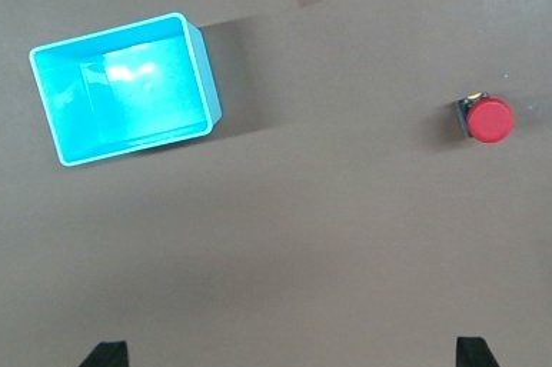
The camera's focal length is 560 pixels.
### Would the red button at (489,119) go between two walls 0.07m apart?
yes

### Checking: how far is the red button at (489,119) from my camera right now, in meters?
Roughly 0.47m from the viewpoint.

